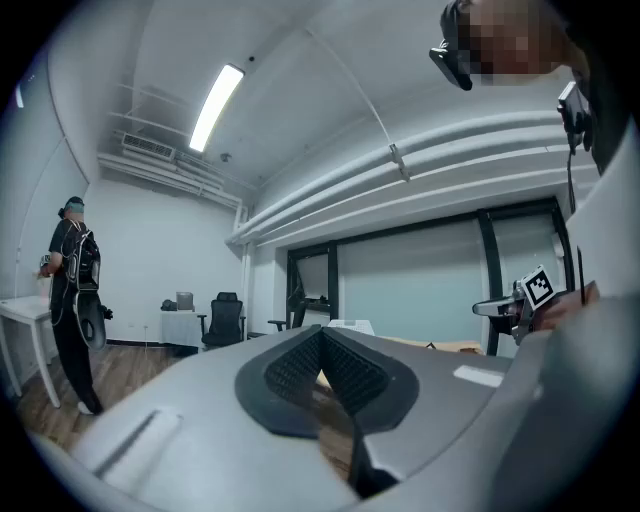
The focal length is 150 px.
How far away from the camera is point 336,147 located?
1.91 metres

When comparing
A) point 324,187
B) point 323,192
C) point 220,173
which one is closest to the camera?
point 324,187

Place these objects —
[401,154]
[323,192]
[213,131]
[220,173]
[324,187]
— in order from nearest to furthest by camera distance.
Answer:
1. [401,154]
2. [324,187]
3. [323,192]
4. [213,131]
5. [220,173]

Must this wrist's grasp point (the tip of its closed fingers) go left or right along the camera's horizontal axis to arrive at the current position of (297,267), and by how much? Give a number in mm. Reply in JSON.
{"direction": "left", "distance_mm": 390}

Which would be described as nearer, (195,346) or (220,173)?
(195,346)

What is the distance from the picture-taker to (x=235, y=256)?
10.031 ft

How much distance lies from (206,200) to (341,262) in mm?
2970

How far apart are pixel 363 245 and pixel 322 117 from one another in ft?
6.21

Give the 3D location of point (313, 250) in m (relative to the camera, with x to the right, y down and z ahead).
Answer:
(-0.080, -0.076, 2.308)

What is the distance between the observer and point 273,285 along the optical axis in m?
2.40

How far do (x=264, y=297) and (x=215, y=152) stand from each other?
2.73m

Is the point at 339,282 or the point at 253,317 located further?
the point at 253,317

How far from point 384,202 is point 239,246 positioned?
3.00 meters

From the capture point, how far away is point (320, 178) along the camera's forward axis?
1202mm

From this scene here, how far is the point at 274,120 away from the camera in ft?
5.53

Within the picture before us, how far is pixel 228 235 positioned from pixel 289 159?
6.543 feet

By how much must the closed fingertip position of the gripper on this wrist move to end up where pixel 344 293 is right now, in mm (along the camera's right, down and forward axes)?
(330, 447, 1828)

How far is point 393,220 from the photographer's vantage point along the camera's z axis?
1.37 m

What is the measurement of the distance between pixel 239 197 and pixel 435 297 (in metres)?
3.70

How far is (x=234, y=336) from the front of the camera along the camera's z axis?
6.429 ft

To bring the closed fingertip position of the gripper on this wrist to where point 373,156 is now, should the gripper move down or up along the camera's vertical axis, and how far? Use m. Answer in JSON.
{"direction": "up", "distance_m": 0.735}

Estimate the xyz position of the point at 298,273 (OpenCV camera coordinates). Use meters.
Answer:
(-0.363, 0.325, 2.691)

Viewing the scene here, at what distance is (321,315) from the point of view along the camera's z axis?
212.8cm

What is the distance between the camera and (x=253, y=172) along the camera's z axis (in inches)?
105.44

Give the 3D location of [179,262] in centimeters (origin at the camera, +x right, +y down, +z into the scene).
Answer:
(-251.8, 12.7, 217.2)

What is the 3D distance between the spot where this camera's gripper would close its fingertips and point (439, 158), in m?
1.30

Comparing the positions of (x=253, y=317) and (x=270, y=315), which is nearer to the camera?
(x=270, y=315)
